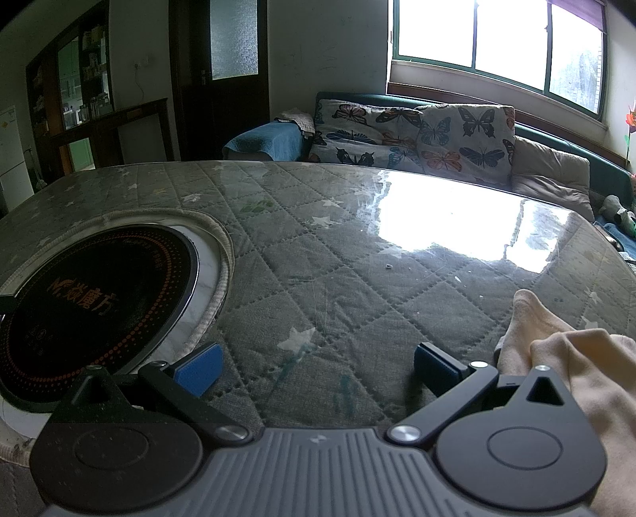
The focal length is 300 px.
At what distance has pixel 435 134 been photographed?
4.503 feet

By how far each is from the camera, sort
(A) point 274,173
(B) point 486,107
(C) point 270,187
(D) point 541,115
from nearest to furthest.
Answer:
(C) point 270,187
(A) point 274,173
(B) point 486,107
(D) point 541,115

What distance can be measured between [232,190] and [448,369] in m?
0.334

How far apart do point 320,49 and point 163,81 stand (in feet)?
4.450

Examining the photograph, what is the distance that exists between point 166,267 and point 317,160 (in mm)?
1348

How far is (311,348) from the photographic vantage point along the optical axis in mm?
165

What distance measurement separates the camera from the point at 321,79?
1.617 metres

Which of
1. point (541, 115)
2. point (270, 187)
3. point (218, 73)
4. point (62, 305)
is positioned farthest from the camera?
point (218, 73)

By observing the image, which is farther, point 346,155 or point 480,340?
point 346,155

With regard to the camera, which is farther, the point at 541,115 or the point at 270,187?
the point at 541,115

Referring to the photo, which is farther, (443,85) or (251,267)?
(443,85)

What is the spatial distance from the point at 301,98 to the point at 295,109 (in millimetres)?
86

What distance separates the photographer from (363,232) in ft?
0.875

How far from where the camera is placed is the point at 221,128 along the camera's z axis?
2.195 meters

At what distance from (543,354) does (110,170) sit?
0.771 m

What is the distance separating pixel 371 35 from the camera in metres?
1.354

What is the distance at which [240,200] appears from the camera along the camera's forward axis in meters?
0.326

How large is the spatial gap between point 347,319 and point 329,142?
1.456 meters

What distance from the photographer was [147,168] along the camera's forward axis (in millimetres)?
482

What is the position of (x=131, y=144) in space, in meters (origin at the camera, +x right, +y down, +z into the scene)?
(-1.776, -1.268, 2.217)

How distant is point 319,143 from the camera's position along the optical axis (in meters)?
1.458

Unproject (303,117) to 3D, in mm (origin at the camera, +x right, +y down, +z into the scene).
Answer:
(-84, -925, 1547)

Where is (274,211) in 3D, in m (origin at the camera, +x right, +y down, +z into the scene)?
(-0.045, -0.068, 0.301)
